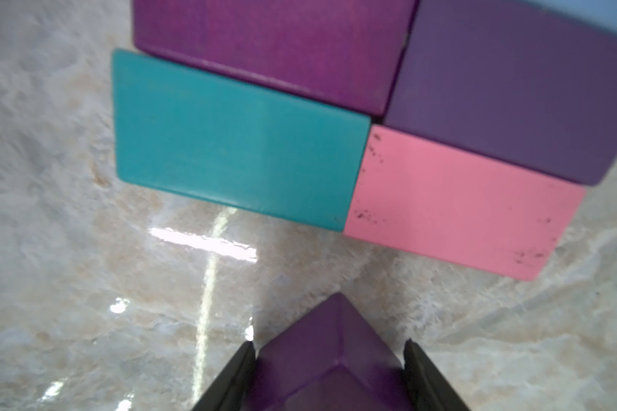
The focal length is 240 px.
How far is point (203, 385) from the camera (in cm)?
10.8
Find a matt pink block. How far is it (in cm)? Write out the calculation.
Pixel: (461, 208)
Edges: (357, 179), (561, 235)
Apparent size = √((561 − 357)² + (235 − 179)²) = 212 px
Actual size ≈ 6.2 cm
Distance = focal length × actual size ÷ apparent size = 240 × 6.2 ÷ 212 = 7.0 cm
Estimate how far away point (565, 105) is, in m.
0.060
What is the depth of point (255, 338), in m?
0.100
